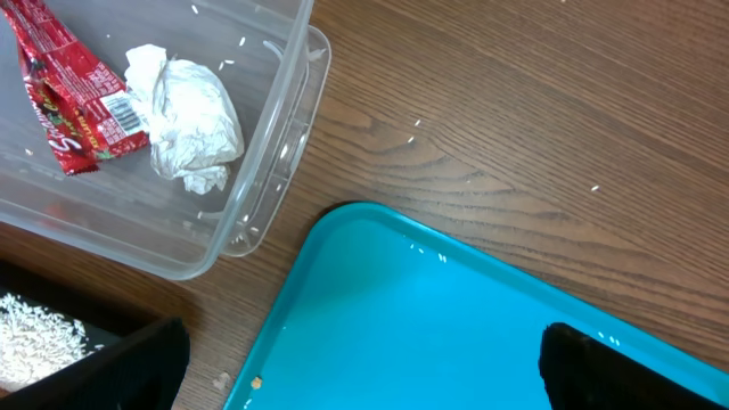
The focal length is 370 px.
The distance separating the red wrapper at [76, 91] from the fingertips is 26 centimetres.
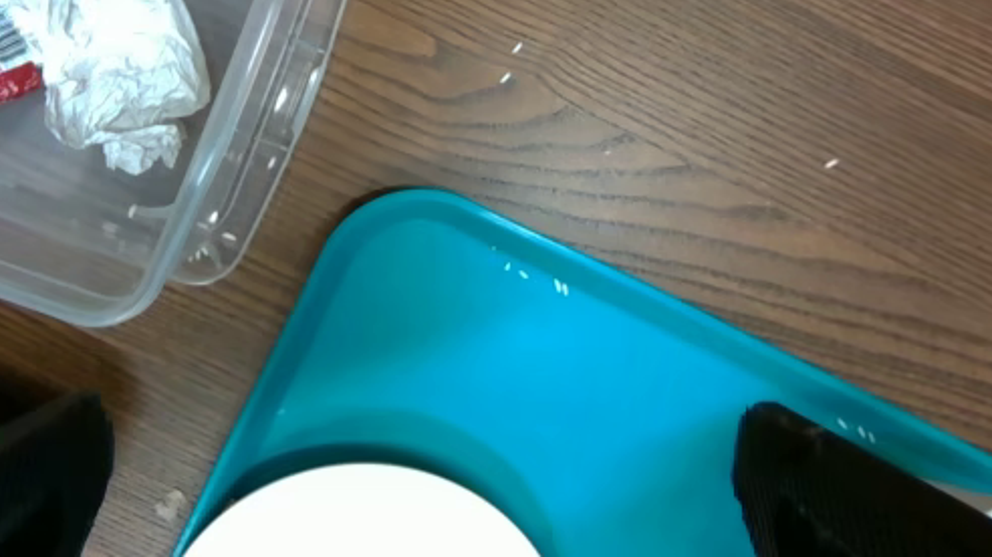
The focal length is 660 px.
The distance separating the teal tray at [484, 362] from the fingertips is 22 centimetres.
